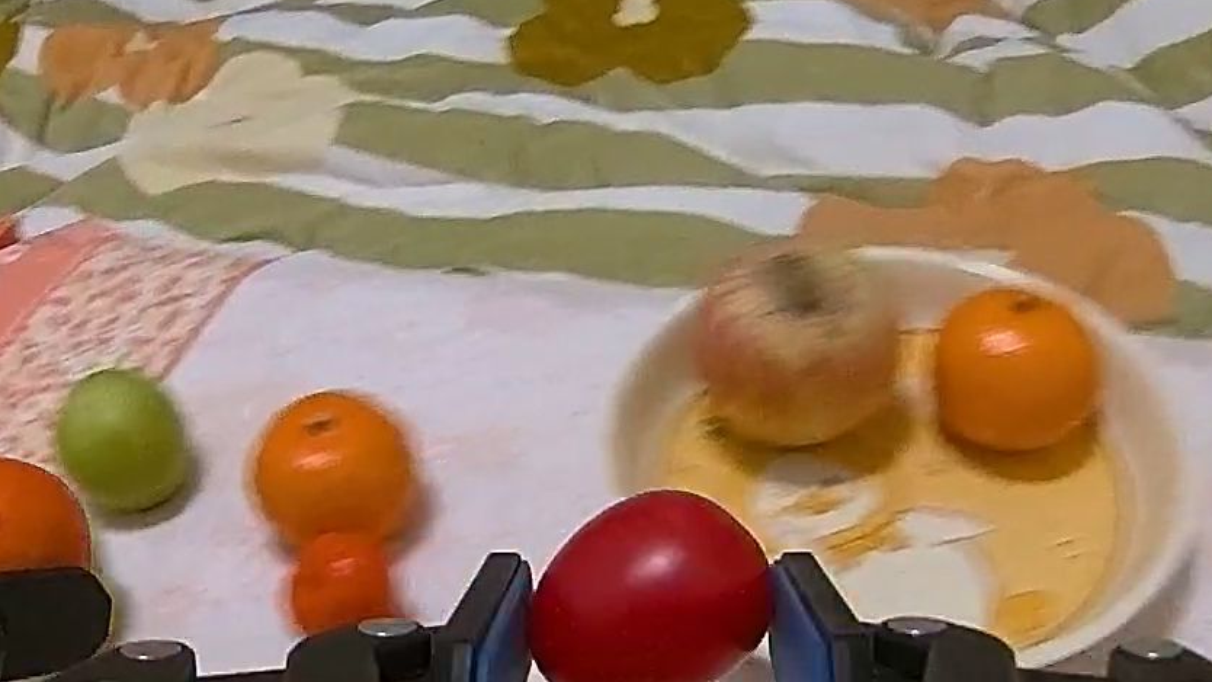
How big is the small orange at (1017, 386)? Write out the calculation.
Physical size ≈ 5.5 cm
Edges: (1017, 288), (1017, 451)
Apparent size = 451 - 288 = 163 px
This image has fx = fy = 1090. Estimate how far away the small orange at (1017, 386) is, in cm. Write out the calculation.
Depth = focal length × physical size / apparent size = 1090 × 5.5 / 163 = 36.8 cm
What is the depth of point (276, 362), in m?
0.44
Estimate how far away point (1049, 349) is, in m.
0.34
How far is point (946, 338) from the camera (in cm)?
36.3
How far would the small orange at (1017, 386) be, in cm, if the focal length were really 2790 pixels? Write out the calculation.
Depth = focal length × physical size / apparent size = 2790 × 5.5 / 163 = 94.1 cm
